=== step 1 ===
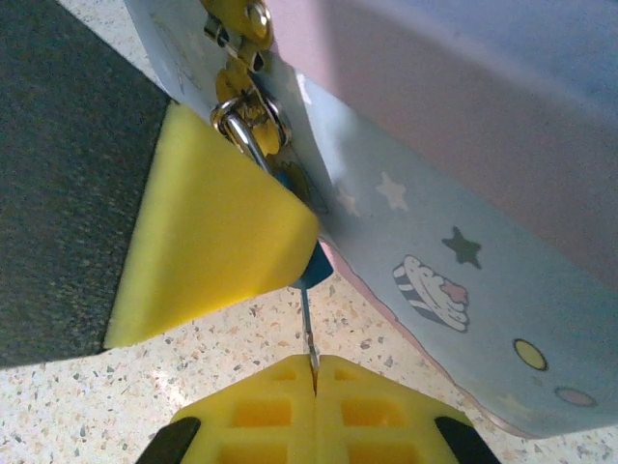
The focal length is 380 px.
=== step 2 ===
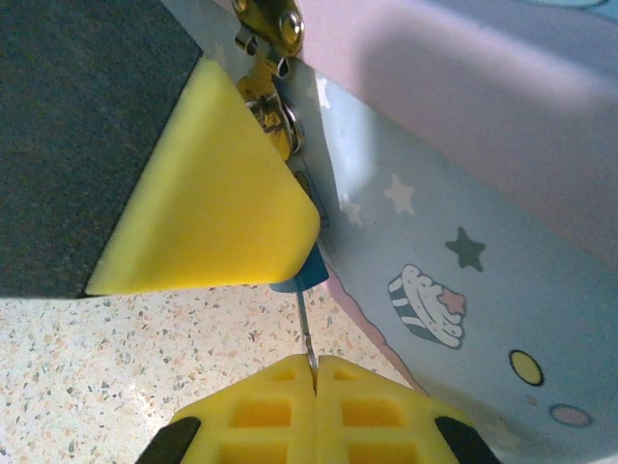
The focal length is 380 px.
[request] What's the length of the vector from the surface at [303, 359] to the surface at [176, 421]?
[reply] ~3.2 cm
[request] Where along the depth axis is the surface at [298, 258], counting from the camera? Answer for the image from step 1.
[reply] ~7.6 cm
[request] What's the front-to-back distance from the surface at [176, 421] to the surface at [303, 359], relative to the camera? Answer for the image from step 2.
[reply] ~2.4 cm
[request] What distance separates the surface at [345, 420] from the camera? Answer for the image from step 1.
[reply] ~7.1 cm
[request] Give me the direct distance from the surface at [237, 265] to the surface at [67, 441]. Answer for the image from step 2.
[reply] ~15.5 cm
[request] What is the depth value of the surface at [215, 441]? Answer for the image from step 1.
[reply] ~5.8 cm
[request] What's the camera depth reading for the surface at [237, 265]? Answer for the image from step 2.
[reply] ~6.1 cm
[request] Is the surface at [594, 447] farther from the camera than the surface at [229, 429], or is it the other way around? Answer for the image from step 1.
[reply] the surface at [594, 447]
